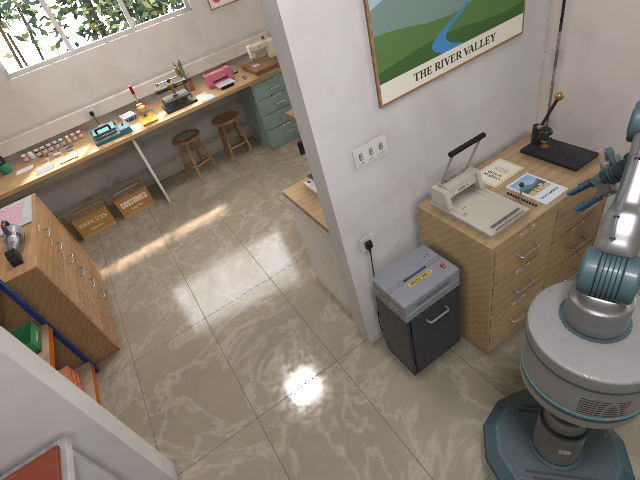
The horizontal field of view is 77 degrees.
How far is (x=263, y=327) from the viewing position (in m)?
2.68

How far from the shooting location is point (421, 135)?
1.79 m

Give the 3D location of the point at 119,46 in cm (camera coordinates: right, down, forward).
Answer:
(-192.7, -186.0, 386.0)

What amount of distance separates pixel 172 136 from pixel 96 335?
2.57 m

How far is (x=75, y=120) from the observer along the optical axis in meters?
3.90

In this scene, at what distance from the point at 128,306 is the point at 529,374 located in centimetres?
289.0

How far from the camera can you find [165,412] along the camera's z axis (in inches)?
93.54

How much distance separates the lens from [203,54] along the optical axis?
428.1 centimetres

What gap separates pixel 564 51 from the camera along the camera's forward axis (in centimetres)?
199.3

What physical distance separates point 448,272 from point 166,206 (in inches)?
126.96

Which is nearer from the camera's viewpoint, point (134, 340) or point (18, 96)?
point (134, 340)

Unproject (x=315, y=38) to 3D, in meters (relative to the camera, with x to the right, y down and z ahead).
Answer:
(-0.015, -0.666, 1.327)

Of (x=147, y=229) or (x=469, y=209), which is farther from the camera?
(x=147, y=229)

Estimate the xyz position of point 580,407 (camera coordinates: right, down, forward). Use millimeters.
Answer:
(713, 458, 1099)

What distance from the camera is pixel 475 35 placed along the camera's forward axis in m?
1.67

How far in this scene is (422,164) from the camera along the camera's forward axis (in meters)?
1.89

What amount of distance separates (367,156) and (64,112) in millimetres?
3567

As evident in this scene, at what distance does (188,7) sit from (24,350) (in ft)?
12.50

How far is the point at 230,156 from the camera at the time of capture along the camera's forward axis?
184.82 inches

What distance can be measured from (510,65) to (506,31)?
0.18 metres

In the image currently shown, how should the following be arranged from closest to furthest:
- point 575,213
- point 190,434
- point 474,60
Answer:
point 474,60 < point 575,213 < point 190,434

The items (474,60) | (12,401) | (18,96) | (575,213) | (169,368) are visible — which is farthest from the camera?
(18,96)

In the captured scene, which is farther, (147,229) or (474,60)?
(147,229)
